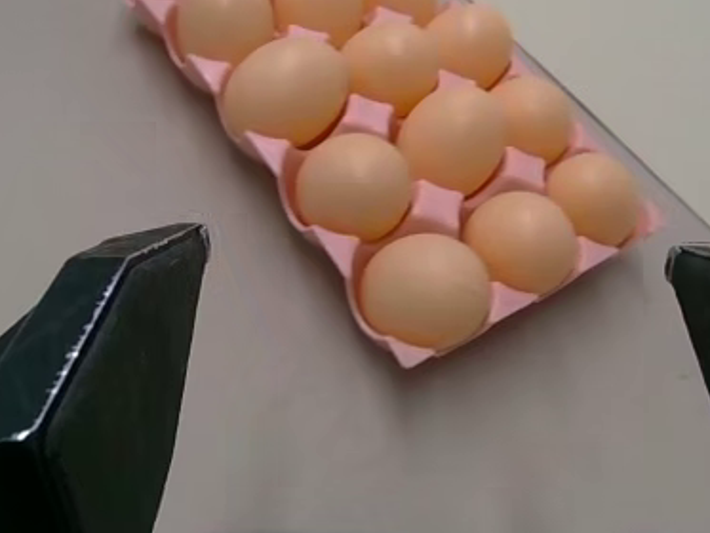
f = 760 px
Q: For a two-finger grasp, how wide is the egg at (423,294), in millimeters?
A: around 42 mm
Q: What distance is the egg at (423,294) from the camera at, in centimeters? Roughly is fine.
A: around 23 cm
